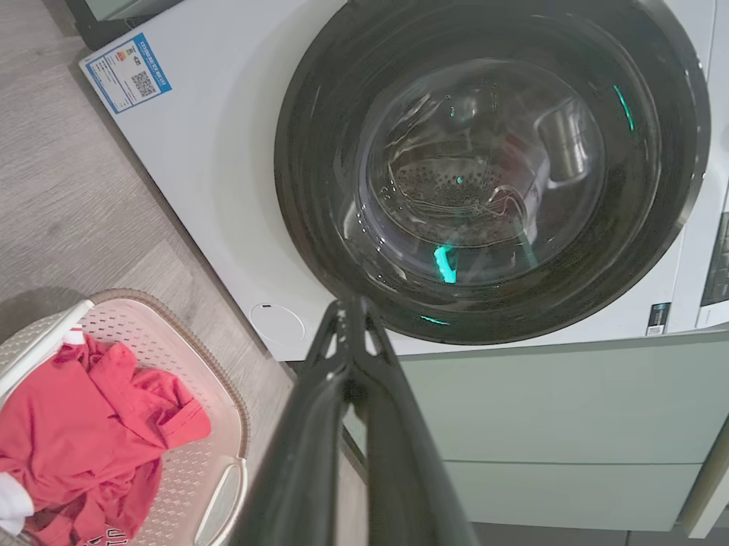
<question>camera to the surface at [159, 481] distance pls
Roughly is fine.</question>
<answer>Depth: 19 inches.</answer>
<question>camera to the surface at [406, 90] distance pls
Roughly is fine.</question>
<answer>Depth: 16 inches.</answer>
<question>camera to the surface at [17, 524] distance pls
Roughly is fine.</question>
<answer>Depth: 13 inches.</answer>
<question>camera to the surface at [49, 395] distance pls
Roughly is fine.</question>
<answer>Depth: 14 inches.</answer>
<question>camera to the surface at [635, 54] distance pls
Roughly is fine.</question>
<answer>Depth: 13 inches.</answer>
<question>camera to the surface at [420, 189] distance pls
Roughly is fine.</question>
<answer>Depth: 20 inches.</answer>
